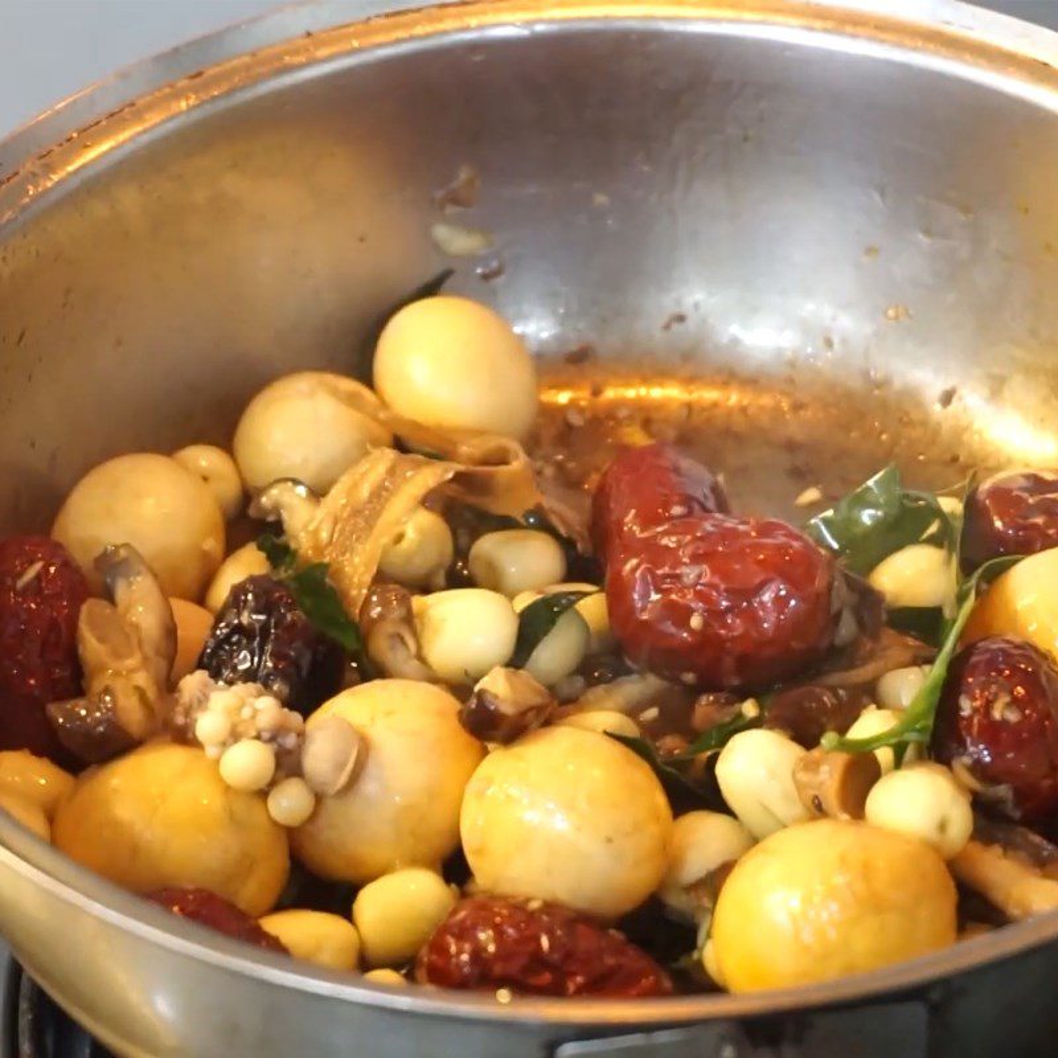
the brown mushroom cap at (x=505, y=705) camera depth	331 mm.
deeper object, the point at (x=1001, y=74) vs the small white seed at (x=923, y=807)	The point at (x=1001, y=74).
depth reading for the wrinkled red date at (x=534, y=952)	304 mm.
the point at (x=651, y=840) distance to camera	322 mm.
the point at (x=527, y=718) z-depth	334 mm.
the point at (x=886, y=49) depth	414 mm.
